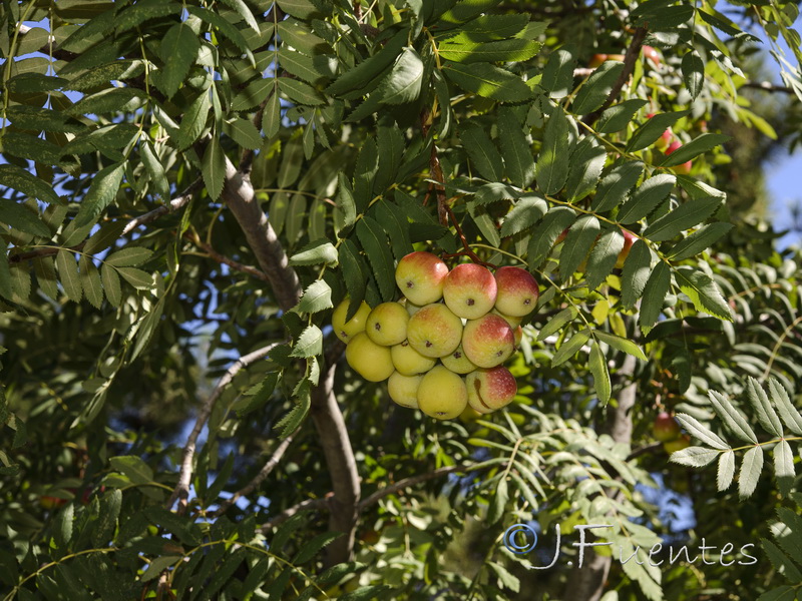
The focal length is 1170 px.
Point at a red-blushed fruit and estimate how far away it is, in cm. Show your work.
Position in the image: (469, 290)
Opposite edges: (467, 319), (471, 263)
Apparent span = √((471 − 467)² + (319 − 263)²) = 56 px
Actual span ≈ 2.8 cm
Distance = focal length × actual span / apparent span = 1170 × 2.8 / 56 = 58.5 cm
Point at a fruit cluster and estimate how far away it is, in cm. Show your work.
Position in the image: (442, 336)
Opposite edges: (346, 358), (536, 302)
Apparent span = √((536 − 346)² + (358 − 302)²) = 198 px
Actual span ≈ 10.2 cm
Distance = focal length × actual span / apparent span = 1170 × 10.2 / 198 = 60.3 cm
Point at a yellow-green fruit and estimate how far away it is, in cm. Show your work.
Position in the image: (442, 394)
Opposite edges: (431, 370), (453, 418)
Apparent span = √((453 − 431)² + (418 − 370)²) = 53 px
Actual span ≈ 2.8 cm
Distance = focal length × actual span / apparent span = 1170 × 2.8 / 53 = 61.8 cm
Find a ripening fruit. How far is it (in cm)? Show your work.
Position in the image: (421, 277)
Opposite edges: (411, 252), (431, 302)
Apparent span = √((431 − 411)² + (302 − 252)²) = 54 px
Actual span ≈ 2.7 cm
Distance = focal length × actual span / apparent span = 1170 × 2.7 / 54 = 58.5 cm
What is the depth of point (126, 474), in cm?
78.6
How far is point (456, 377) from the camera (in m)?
0.617
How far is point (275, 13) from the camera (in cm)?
61.1
